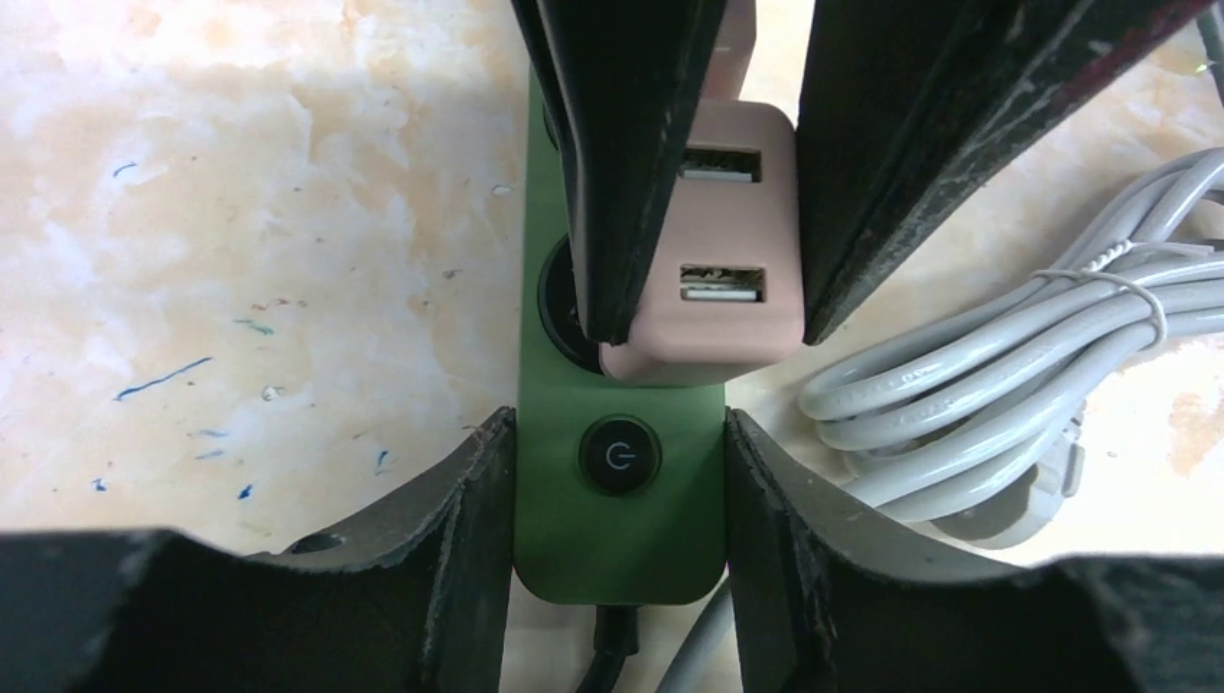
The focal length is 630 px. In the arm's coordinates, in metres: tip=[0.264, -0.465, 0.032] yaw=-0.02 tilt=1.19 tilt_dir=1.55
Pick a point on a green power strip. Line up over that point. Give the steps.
Green power strip: at (618, 545)
Going straight down, the gripper lands at: (622, 427)
Offset right in the image ≈ 0.000 m
Offset up in the image ≈ -0.027 m
Image right, in the arm's axes = (cos(yaw), sin(yaw)) = (cos(-0.02), sin(-0.02)) = (1.000, -0.020)
Image up, in the arm's axes = (-sin(yaw), cos(yaw)) = (0.020, 1.000)
Move = offset right · image right + offset up · image up = 0.000 · (1.000, -0.020) + (-0.027) · (0.020, 1.000) = (-0.001, -0.027) m
Goal = tip + move = (0.264, -0.465) + (-0.001, -0.027) = (0.263, -0.492) m
Length of the move = √((-0.001)² + (-0.027)²) = 0.027 m
Lined up to begin with (within 0.02 m)? 0.027 ≥ 0.02, so no
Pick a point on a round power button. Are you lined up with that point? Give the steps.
Round power button: at (618, 439)
Going straight down, the gripper lands at: (622, 427)
Offset right in the image ≈ -0.001 m
Offset up in the image ≈ -0.006 m
Image right, in the arm's axes = (cos(yaw), sin(yaw)) = (cos(-0.02), sin(-0.02)) = (1.000, -0.020)
Image up, in the arm's axes = (-sin(yaw), cos(yaw)) = (0.020, 1.000)
Move = offset right · image right + offset up · image up = -0.001 · (1.000, -0.020) + (-0.006) · (0.020, 1.000) = (-0.001, -0.006) m
Goal = tip + move = (0.264, -0.465) + (-0.001, -0.006) = (0.263, -0.471) m
Length of the move = √((-0.001)² + (-0.006)²) = 0.006 m
Lined up (within 0.02 m)? 0.006 < 0.02, so yes
